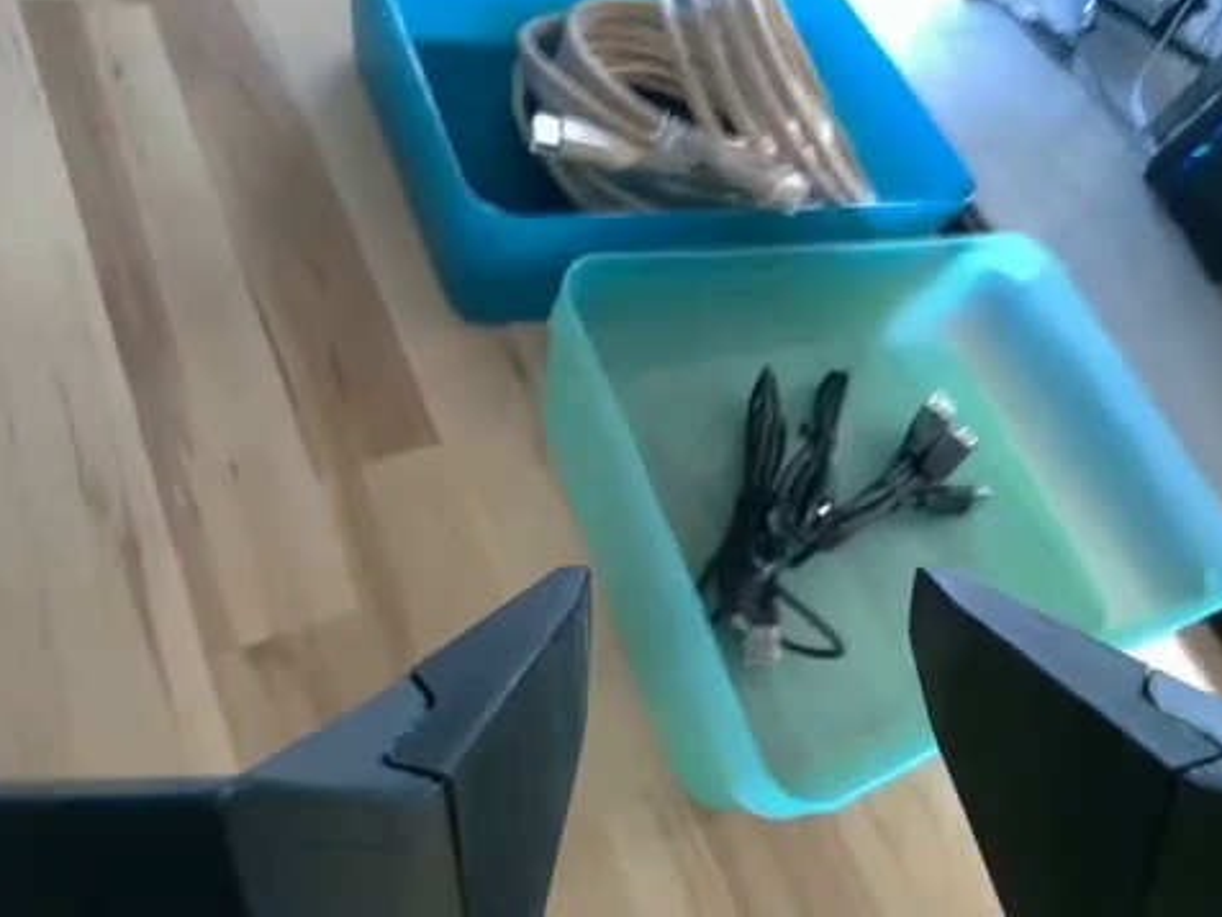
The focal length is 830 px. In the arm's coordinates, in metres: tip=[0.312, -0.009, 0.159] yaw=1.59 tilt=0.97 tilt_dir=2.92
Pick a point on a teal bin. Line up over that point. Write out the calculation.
Teal bin: pixel (622, 430)
Where the gripper would land: (528, 819)
Gap right in the image ≈ 0.007 m
Gap up in the image ≈ 0.099 m
Image right, in the arm's axes = (cos(yaw), sin(yaw)) = (cos(1.59), sin(1.59)) = (-0.019, 1.000)
Image up, in the arm's axes = (-sin(yaw), cos(yaw)) = (-1.000, -0.019)
Move = gap right × image right + gap up × image up = 0.007 × (-0.019, 1.000) + 0.099 × (-1.000, -0.019) = (-0.099, 0.005) m
New position = tip + move = (0.312, -0.009) + (-0.099, 0.005) = (0.213, -0.004) m
Length of the move = √((-0.099)² + 0.005²) = 0.099 m
Already lined up (within 0.02 m)? 0.099 ≥ 0.02, so no
